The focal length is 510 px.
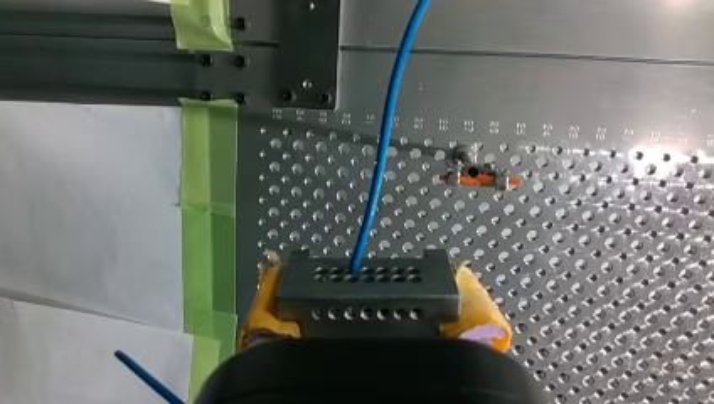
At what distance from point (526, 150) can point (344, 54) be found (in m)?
0.165

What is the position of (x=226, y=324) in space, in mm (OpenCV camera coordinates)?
(-123, 100, 472)

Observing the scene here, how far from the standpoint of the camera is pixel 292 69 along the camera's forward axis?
0.416 meters

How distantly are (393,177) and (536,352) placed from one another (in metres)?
0.193

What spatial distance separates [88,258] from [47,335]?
0.100 meters

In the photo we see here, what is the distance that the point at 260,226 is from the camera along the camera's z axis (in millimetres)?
449

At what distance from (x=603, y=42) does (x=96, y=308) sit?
0.502 metres

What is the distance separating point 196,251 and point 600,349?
0.361 meters

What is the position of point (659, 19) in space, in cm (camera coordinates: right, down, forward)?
(22.0, -14.5, 37.3)

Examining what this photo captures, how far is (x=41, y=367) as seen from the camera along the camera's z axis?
522mm

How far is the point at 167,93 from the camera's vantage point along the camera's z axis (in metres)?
0.444

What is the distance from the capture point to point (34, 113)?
0.463m

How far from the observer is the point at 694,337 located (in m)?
0.412

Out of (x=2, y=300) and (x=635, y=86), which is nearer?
(x=635, y=86)

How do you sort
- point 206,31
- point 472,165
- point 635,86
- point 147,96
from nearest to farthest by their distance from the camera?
point 472,165 → point 635,86 → point 206,31 → point 147,96

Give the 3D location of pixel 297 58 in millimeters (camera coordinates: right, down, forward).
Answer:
(-50, -129, 413)

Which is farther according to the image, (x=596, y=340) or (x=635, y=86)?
(x=596, y=340)

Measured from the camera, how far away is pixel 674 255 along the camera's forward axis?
0.403 meters

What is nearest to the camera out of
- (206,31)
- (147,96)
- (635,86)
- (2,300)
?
(635,86)

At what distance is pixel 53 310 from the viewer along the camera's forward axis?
503 millimetres

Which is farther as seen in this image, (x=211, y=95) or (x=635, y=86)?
(x=211, y=95)

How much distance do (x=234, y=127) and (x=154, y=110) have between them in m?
0.075

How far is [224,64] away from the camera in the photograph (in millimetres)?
427
